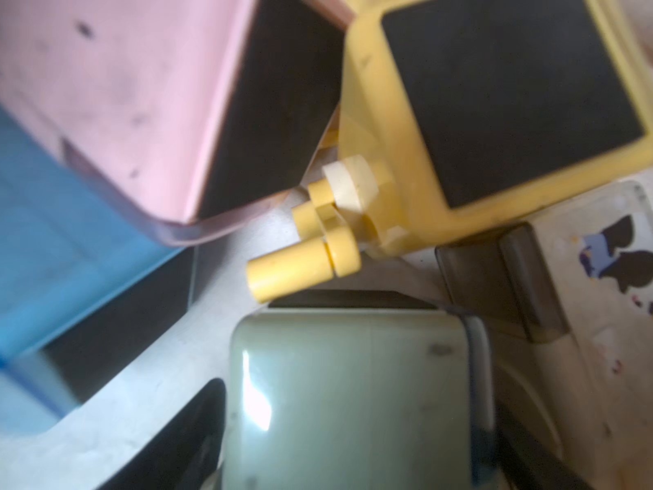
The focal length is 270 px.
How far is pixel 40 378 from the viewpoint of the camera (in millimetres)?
66

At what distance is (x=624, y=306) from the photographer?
0.08 metres

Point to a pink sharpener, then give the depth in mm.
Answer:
(123, 105), 50 mm

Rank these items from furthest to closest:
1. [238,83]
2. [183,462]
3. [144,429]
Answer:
[144,429], [183,462], [238,83]

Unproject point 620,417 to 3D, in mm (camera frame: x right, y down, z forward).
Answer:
(86, 47, 75)

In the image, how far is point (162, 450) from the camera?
0.07 m

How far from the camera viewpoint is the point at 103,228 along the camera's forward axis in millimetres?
67

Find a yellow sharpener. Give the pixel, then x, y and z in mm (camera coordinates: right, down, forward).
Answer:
(484, 105), at (30, -24, 49)

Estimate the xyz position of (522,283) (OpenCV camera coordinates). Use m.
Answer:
(0.061, 0.011, 0.081)

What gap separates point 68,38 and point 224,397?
3.77 inches

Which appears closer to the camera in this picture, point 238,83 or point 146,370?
point 238,83

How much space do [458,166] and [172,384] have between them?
0.13 metres

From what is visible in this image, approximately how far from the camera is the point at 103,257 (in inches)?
2.65

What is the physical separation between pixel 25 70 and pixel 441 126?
7.9 centimetres

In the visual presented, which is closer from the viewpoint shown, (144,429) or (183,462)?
(183,462)

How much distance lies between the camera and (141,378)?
11.5 centimetres

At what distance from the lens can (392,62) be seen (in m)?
0.05

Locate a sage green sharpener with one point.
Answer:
(348, 382)

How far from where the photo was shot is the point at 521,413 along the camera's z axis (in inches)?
3.72

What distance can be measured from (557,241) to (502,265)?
0.02 m
